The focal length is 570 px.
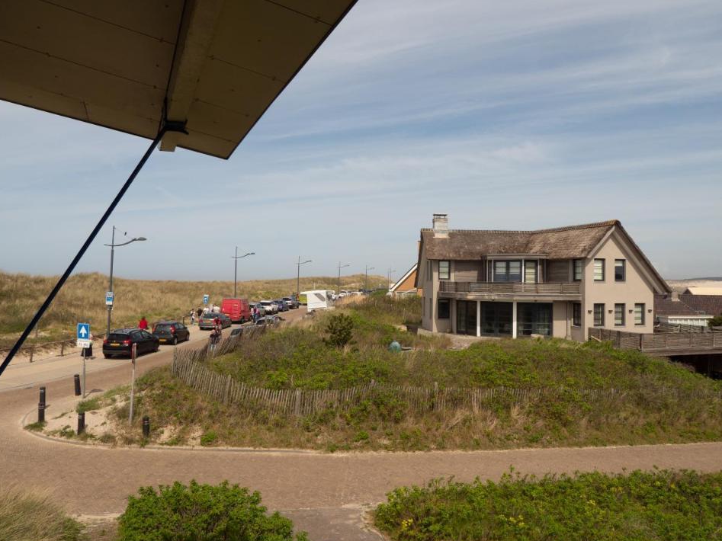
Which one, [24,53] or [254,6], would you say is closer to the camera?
[254,6]

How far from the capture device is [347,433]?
16.8 metres

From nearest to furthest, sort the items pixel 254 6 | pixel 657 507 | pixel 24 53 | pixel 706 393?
pixel 254 6 < pixel 24 53 < pixel 657 507 < pixel 706 393

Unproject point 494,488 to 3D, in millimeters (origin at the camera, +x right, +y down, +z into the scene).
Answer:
(2768, 4516, 11885)

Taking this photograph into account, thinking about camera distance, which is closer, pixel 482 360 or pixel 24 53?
pixel 24 53

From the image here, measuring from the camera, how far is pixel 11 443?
16.0 metres

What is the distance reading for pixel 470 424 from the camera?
57.6ft

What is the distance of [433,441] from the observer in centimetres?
1663

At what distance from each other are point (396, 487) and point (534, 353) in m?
12.9

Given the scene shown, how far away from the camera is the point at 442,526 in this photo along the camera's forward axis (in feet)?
32.6

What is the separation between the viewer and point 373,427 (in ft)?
56.2

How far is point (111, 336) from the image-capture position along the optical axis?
30902mm

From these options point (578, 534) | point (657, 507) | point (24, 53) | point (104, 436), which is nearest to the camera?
point (24, 53)

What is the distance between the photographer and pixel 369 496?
40.8ft

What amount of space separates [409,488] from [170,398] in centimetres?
938

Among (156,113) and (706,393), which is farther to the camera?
(706,393)

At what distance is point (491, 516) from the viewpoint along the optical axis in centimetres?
1036

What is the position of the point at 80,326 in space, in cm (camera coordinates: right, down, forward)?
(-931, 186, 1939)

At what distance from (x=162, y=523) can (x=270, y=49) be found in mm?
7485

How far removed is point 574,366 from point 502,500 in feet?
41.6

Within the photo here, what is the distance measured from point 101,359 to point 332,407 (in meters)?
18.3

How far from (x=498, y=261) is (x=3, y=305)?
36.7m

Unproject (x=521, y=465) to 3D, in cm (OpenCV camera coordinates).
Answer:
(418, 510, 1494)
